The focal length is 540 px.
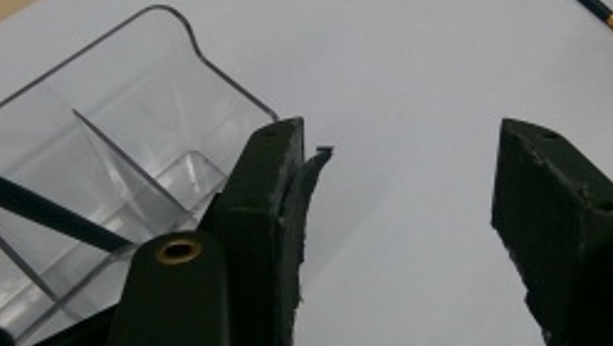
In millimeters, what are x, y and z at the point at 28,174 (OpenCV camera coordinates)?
(-95, 0, 194)

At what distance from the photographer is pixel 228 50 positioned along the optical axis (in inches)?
12.02

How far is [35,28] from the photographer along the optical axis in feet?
1.001

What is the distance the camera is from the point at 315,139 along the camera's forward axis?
283 millimetres

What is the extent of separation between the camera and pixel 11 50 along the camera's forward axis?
0.976ft

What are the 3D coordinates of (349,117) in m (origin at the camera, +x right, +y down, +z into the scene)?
(0.024, -0.030, 0.290)

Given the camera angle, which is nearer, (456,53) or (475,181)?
(475,181)

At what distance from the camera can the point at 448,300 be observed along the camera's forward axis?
24.9cm

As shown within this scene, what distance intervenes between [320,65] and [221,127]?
96mm

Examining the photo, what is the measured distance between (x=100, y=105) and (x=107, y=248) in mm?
52

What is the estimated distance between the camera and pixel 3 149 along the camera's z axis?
17.7cm

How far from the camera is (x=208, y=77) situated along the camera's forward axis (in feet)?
0.650

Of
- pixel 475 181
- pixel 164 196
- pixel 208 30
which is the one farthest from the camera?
pixel 208 30

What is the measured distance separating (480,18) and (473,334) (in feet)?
0.639

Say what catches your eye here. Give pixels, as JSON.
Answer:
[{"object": "clear plastic organizer", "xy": [80, 129]}]

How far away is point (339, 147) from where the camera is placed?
0.282 meters

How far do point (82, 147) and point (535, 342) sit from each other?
0.209 m

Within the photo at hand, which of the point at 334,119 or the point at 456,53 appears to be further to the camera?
the point at 456,53
